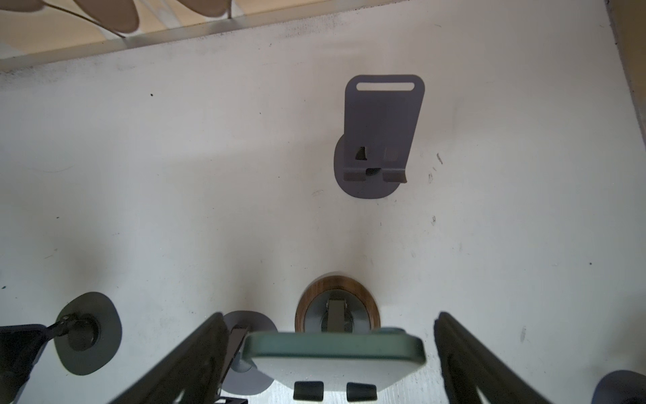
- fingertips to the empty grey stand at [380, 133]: 14.2 cm
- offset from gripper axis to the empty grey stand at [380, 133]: right: 4.2 cm, then up: 5.0 cm
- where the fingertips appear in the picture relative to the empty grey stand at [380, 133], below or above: below
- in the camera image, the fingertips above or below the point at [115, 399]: above
